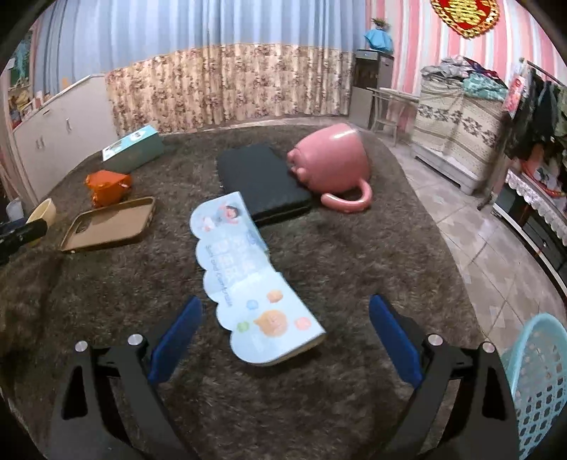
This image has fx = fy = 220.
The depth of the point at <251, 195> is 22 cm.
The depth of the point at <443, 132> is 129 cm.
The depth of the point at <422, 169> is 153 cm.
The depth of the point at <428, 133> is 143 cm.
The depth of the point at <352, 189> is 23 cm.
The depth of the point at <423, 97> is 133 cm.
